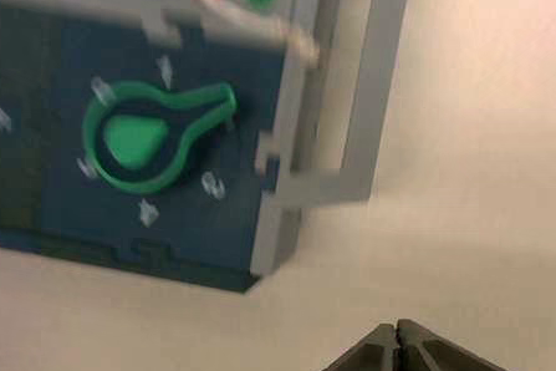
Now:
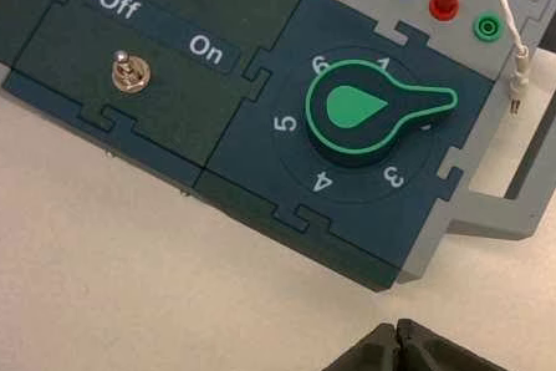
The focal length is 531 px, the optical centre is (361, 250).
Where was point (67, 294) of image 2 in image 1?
hidden
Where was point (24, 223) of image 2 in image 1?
out of view
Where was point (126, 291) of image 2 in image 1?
hidden
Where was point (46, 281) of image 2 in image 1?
out of view
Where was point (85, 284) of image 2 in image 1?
hidden
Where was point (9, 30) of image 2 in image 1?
out of view
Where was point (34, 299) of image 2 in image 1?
out of view
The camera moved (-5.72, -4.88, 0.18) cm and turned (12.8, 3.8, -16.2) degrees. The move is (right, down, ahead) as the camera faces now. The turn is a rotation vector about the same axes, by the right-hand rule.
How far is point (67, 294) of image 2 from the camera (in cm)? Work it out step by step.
Same point in image 1: hidden, so can't triangulate
Estimated depth ≈ 31.1 cm
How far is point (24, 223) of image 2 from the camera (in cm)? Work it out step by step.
Same point in image 1: out of view, so can't triangulate
Estimated depth ≈ 31.4 cm
